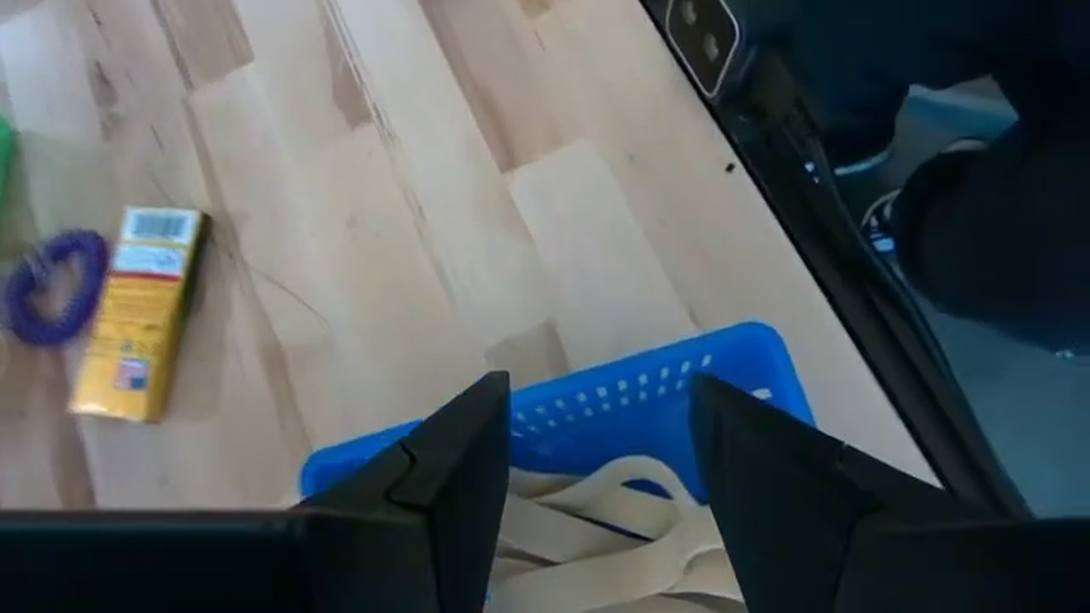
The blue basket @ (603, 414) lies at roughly 0.209 m from the camera.
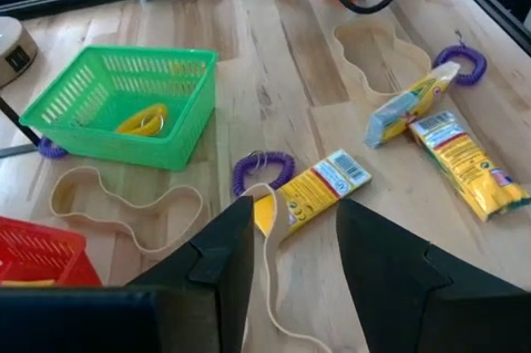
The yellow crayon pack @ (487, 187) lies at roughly 0.246 m from the camera.
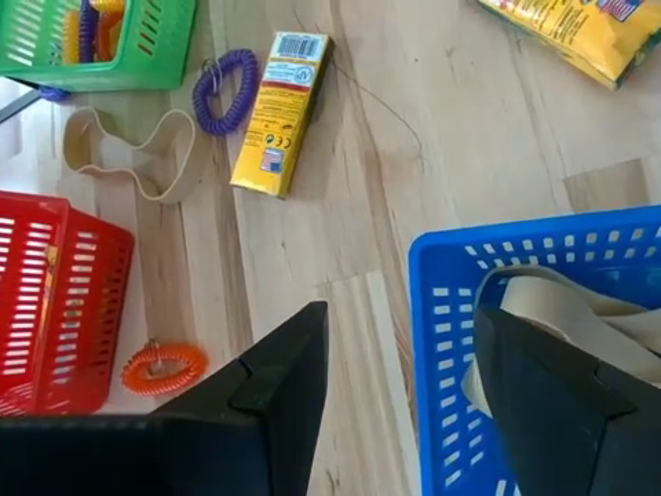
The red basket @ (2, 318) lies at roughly 0.328 m from the camera.
